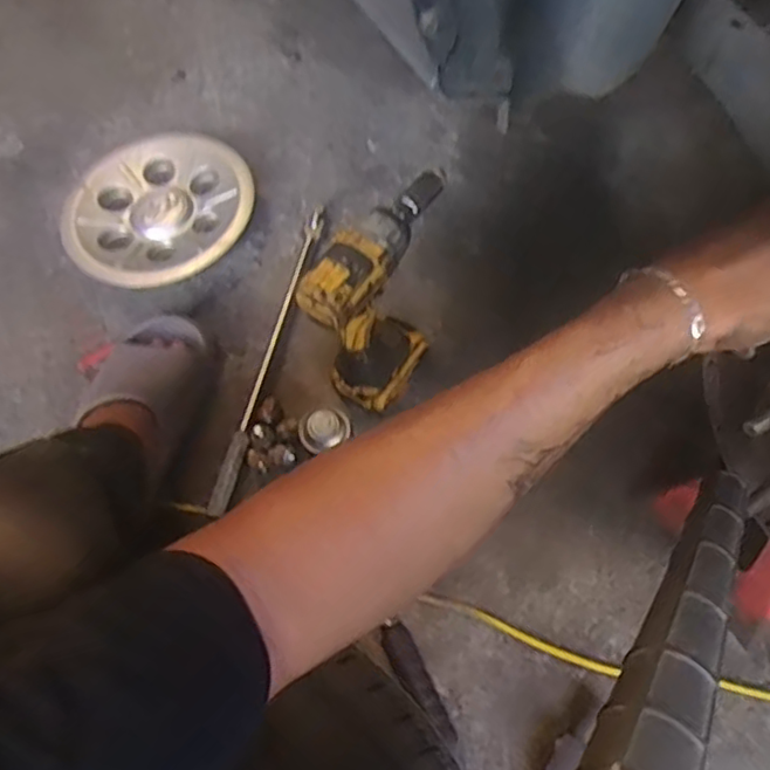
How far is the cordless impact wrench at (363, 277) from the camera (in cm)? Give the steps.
Opposite edges: (404, 190), (383, 412)
True span across the view ~ 23.6 cm
Apparent span = sqrt((404 - 383)**2 + (412 - 190)**2) = 223 px
Focal length ~ 710 px
Distance = focal length * true span / apparent span = 710 * 23.6 / 223 = 75.1 cm
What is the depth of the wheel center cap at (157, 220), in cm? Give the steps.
Opposite edges: (61, 209), (254, 208)
True span across the view ~ 25.9 cm
Apparent span = sqrt((254 - 61)**2 + (209 - 208)**2) = 193 px
Distance = focal length * true span / apparent span = 710 * 25.9 / 193 = 95.3 cm
